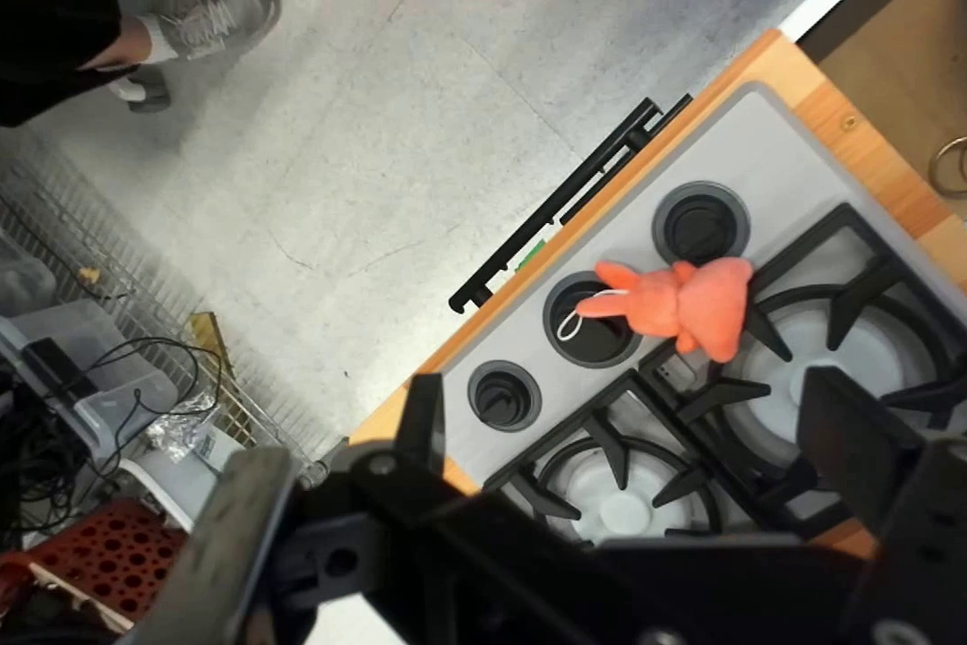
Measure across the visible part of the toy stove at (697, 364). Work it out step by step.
Actual span ≈ 21.3 cm
Endpoints: (581, 241), (842, 518)
Span in pixels = √((842 − 581)² + (518 − 241)²) = 381 px
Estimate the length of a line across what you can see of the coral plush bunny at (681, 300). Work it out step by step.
Actual span ≈ 7.2 cm
Endpoints: (611, 287), (744, 313)
Span in pixels = √((744 − 611)² + (313 − 287)²) = 136 px
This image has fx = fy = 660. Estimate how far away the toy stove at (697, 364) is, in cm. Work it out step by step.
Depth = focal length × actual span / span in pixels = 660 × 21.3 / 381 = 36.9 cm
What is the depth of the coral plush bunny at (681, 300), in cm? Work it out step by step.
Depth = focal length × actual span / span in pixels = 660 × 7.2 / 136 = 34.9 cm
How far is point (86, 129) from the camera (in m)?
1.234
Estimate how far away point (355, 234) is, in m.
1.112
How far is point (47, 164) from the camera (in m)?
1.291
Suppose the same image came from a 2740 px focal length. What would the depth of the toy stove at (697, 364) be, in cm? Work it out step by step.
Depth = focal length × actual span / span in pixels = 2740 × 21.3 / 381 = 153.2 cm
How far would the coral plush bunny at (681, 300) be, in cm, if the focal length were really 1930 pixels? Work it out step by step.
Depth = focal length × actual span / span in pixels = 1930 × 7.2 / 136 = 102.2 cm
